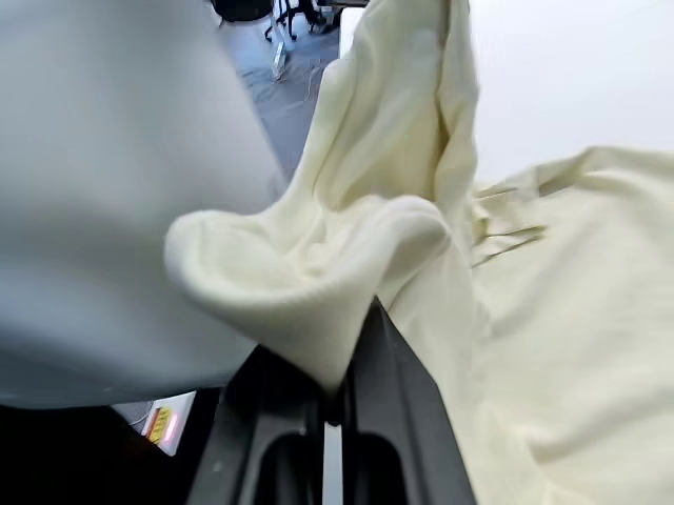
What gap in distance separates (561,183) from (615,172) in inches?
1.41

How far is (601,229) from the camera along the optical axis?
8.81 inches

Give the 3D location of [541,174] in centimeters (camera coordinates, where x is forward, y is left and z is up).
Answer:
(26.1, -16.7, 7.7)

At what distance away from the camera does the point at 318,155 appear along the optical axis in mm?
105

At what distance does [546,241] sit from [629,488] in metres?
0.152

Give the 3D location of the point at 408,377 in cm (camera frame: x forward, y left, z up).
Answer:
(6.0, -1.4, -2.0)

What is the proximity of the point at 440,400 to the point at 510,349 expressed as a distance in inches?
6.64

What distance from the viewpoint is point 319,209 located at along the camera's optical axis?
10.3cm

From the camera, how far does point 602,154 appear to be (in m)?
0.250

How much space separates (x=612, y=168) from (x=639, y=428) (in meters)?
0.191

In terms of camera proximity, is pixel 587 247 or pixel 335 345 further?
pixel 587 247

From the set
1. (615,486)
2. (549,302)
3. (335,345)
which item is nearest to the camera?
(335,345)

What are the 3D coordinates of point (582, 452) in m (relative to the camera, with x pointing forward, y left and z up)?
(0.162, -0.126, -0.094)

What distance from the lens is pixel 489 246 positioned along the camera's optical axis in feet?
0.815

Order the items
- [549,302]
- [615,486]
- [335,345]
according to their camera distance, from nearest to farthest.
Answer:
[335,345], [615,486], [549,302]

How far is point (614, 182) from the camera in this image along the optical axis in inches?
9.34

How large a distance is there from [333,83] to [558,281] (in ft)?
0.642

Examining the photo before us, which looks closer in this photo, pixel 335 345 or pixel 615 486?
pixel 335 345

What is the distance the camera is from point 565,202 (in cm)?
24.6

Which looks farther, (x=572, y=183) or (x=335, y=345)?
(x=572, y=183)

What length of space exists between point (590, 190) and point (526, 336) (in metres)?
0.134

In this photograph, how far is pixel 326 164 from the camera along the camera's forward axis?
10.7 centimetres

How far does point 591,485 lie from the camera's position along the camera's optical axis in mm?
154
